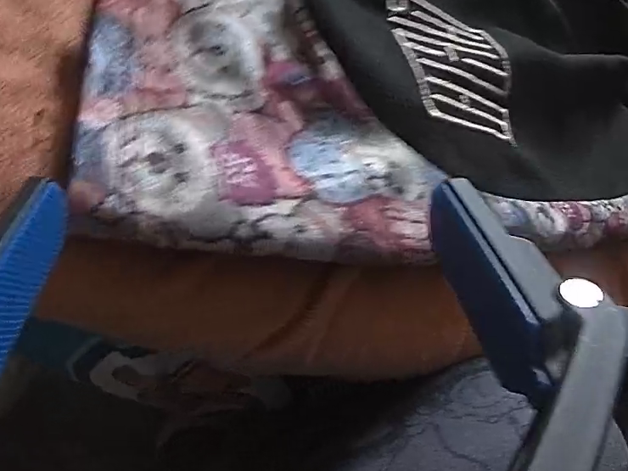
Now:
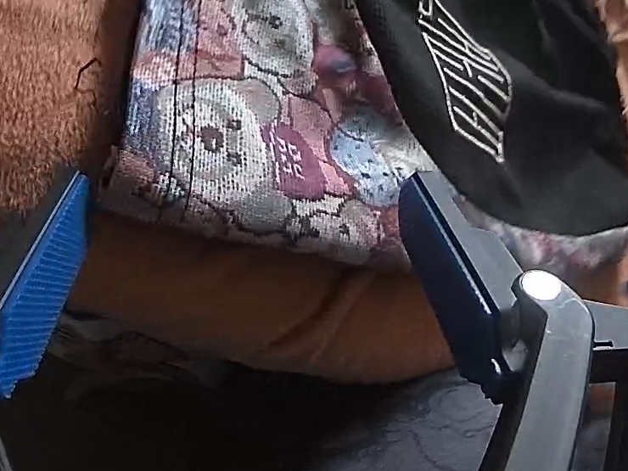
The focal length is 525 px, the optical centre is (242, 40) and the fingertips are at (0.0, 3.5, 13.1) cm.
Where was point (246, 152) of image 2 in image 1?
[191, 170]
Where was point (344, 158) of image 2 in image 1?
[304, 163]
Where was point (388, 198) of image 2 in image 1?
[353, 194]
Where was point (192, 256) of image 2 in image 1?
[156, 269]
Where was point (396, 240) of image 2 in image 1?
[368, 234]
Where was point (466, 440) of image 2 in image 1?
[486, 426]
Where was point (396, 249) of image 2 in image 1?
[369, 244]
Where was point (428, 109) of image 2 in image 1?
[398, 101]
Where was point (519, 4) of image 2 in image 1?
out of view
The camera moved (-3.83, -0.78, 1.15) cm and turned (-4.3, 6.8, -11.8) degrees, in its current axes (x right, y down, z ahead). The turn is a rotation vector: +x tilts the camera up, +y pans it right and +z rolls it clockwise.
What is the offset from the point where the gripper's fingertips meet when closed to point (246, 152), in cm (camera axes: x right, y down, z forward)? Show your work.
Same point in image 1: (191, 170)
Lens distortion: small
Without the rotation = (191, 170) rotated by (4.3, -6.8, 11.8) degrees = (107, 112)
Disparity in x = 107 - 246 = -139 px
Pixels from centre = 107 - 242 = -135 px
Depth = (focal length * move right - pixels from centre * move ahead) / disparity = (525 * (-3.83) - (-135) * 1.15) / (-139) = (-2010.75 - (-155.25)) / (-139) = -1855.5 / (-139) = 13.3 cm
Right of the camera = (x - centre x) * depth / focal length = (246 - 242) * 13.3 / 525 = 0.1 cm
Down from the camera = (y - centre y) * depth / focal length = (152 - 40) * 13.3 / 525 = 2.8 cm
From the fingertips = (right, down, depth) - fingertips = (0.1, 2.8, 13.3) - (0.0, 3.5, 13.1) = (0.1, -0.7, 0.2) cm
Between the fingers? yes
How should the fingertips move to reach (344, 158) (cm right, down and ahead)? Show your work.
Same point in image 1: (304, 163)
Lens distortion: small
Without the rotation = (304, 163) rotated by (4.3, -6.8, 11.8) degrees = (219, 125)
Disparity in x = 219 - 344 = -125 px
Pixels from centre = 219 - 242 = -23 px
Depth = (focal length * move right - pixels from centre * move ahead) / disparity = (525 * (-3.83) - (-23) * 1.15) / (-125) = (-2010.75 - (-26.45)) / (-125) = -1984.3 / (-125) = 15.9 cm
Right of the camera ~ 3.2 cm
Down from the camera ~ 3.7 cm
From the fingertips = (right, down, depth) - fingertips = (3.2, 3.7, 15.9) - (0.0, 3.5, 13.1) = (3.2, 0.2, 2.8) cm
Between the fingers? no
